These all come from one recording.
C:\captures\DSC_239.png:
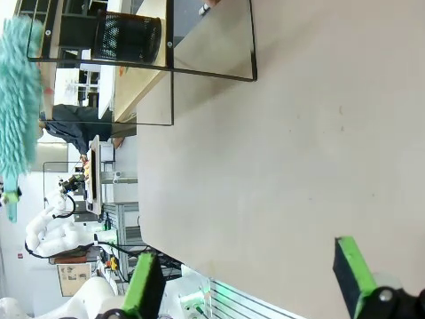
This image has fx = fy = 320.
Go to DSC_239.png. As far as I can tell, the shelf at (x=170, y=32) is 1.5 feet from the camera.
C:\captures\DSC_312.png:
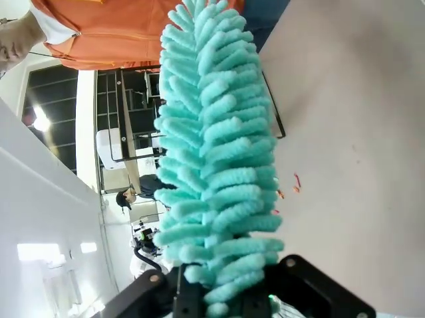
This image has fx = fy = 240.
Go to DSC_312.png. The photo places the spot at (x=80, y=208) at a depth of 14.2 feet.
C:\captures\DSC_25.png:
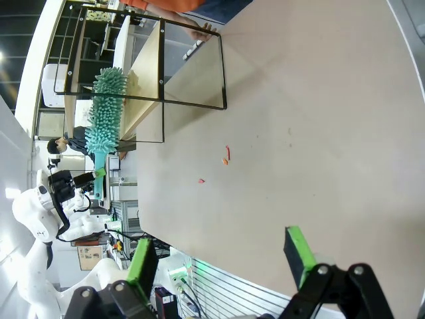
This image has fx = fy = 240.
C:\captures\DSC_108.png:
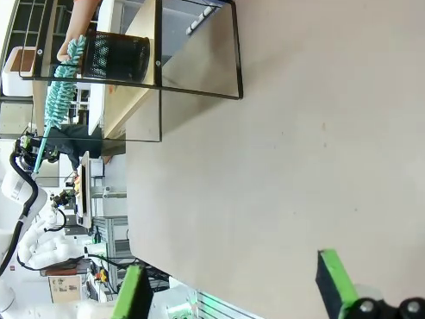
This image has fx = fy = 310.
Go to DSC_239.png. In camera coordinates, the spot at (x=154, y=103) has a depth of 3.4 feet.
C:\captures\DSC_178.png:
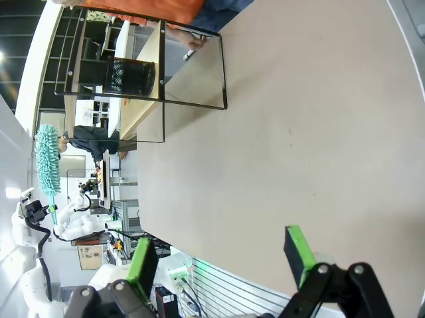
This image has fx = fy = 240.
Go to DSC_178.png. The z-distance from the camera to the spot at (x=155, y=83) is 1.5 feet.
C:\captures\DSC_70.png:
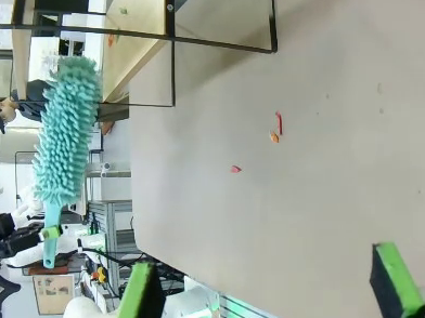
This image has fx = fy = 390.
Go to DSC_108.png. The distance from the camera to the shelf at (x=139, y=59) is 1.6 feet.
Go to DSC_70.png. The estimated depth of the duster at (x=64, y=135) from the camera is 2.2 feet.
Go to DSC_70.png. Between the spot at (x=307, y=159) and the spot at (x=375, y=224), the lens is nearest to the spot at (x=375, y=224).
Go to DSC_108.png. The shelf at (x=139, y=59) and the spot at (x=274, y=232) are 1.2 feet apart.
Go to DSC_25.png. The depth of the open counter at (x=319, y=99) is 1.1 feet.
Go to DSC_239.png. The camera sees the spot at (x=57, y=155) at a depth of 19.4 feet.
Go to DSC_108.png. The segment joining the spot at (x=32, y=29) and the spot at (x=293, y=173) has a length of 20.6 feet.
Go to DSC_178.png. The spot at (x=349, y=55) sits 0.9 feet from the camera.
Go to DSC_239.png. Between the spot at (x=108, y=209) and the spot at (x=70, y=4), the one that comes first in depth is the spot at (x=108, y=209).
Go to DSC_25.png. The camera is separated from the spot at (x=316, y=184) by 1.1 feet.
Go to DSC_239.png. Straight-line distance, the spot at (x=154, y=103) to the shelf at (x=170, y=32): 1.9 feet.
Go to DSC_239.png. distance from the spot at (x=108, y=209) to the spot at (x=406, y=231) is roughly 8.7 feet
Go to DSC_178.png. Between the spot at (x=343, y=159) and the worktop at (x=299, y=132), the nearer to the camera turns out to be the spot at (x=343, y=159).
